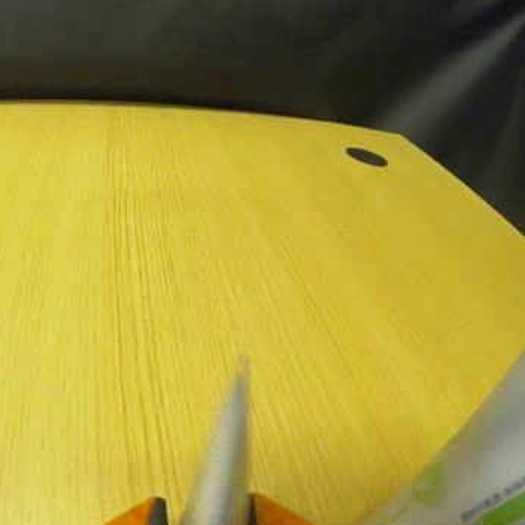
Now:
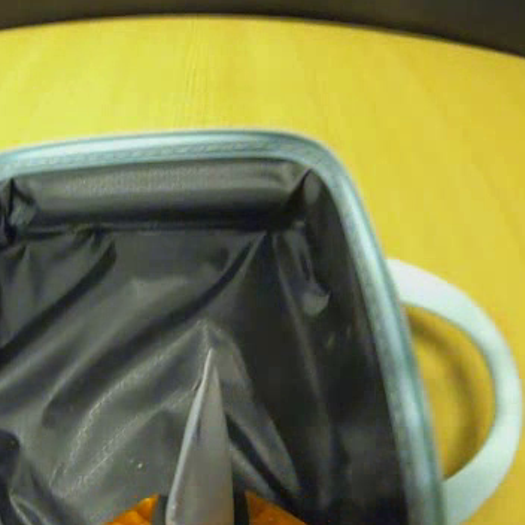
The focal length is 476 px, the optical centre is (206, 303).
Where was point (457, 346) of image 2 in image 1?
out of view
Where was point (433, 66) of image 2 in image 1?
[138, 128]
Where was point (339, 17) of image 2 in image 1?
[56, 91]
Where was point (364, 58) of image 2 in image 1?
[55, 127]
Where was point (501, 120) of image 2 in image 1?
[191, 169]
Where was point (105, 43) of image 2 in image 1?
out of view
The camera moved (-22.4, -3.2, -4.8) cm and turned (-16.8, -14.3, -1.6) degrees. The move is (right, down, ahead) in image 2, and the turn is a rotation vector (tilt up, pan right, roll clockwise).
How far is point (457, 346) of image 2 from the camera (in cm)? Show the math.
Same point in image 1: out of view, so can't triangulate
Estimated depth ≈ 26.1 cm
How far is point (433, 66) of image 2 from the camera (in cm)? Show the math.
Same point in image 1: (138, 128)
Lens distortion: too large to triangulate
Estimated depth ≈ 45.8 cm
